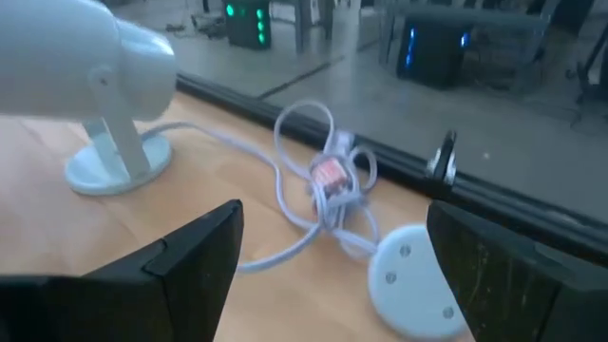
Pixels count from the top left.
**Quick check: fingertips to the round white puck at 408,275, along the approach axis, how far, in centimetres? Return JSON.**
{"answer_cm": 6.6}

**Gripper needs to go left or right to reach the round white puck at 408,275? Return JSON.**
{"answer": "right"}

